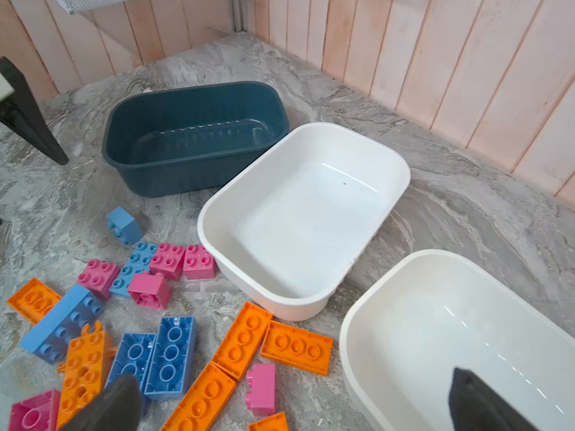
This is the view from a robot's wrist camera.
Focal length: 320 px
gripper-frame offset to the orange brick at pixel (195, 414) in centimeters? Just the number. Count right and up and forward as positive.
(-7.9, -18.0, +10.6)
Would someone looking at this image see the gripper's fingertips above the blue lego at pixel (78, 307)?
no
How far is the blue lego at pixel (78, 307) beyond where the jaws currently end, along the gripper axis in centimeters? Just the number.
17.7
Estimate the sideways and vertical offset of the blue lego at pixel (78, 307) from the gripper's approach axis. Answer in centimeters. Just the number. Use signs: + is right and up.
(-20.6, -13.4)
